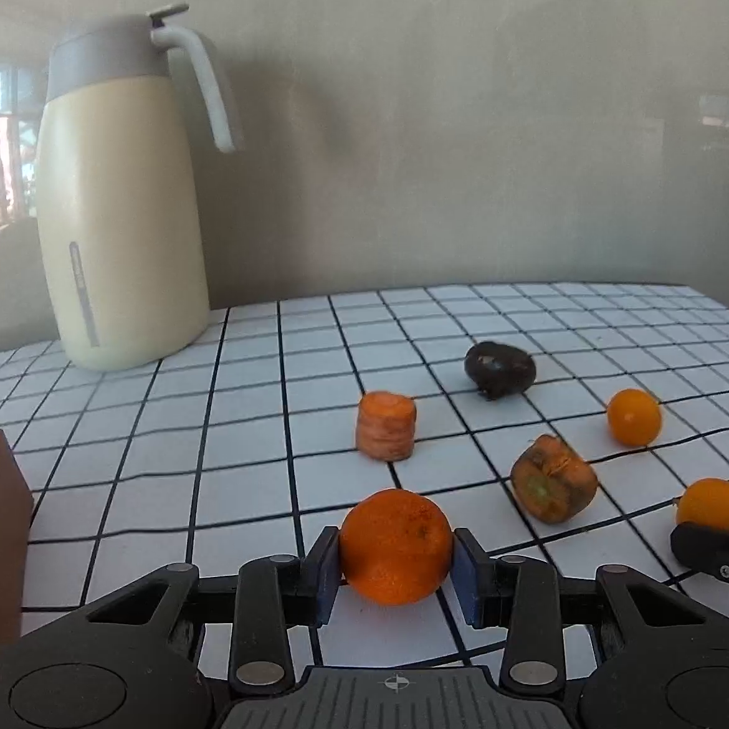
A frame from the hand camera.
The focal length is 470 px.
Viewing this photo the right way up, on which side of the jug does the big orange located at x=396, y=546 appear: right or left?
right
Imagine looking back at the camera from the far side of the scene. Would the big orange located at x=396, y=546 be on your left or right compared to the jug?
left
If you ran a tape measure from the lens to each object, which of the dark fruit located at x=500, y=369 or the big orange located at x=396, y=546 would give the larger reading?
the dark fruit
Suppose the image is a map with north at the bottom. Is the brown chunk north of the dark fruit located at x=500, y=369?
yes
